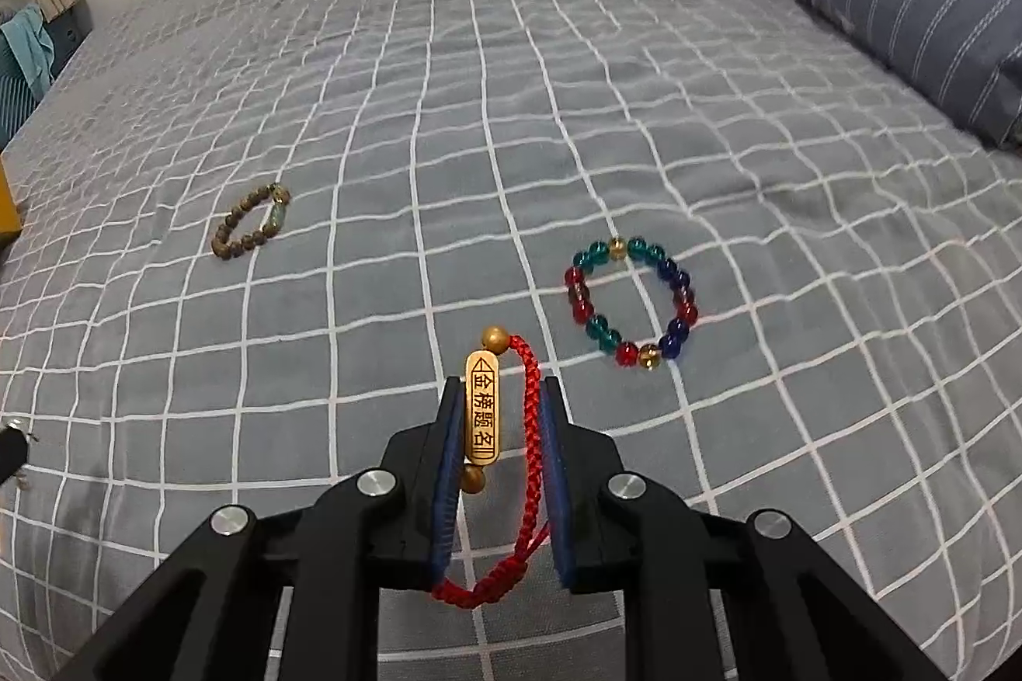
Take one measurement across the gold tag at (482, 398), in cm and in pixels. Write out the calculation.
Physical size: about 2.9 cm
Edges: (482, 349), (482, 465)
Size in the image = 465 - 349 = 116 px
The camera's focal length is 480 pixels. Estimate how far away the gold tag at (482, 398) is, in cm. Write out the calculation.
Distance = focal length * physical size / size in the image = 480 * 2.9 / 116 = 12.0 cm
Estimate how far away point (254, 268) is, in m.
0.244
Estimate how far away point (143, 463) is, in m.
0.176
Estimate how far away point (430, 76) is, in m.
0.385
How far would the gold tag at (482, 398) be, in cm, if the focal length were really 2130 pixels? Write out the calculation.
Distance = focal length * physical size / size in the image = 2130 * 2.9 / 116 = 53.2 cm
